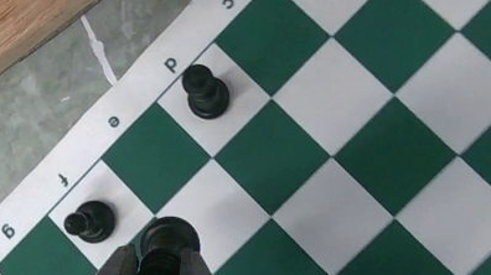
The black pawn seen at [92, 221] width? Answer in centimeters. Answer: 1.8 cm
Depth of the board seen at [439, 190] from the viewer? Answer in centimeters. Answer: 22.5 cm
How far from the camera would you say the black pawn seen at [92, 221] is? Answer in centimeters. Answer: 23.2 cm
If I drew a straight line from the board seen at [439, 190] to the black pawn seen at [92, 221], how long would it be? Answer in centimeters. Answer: 14.8 cm
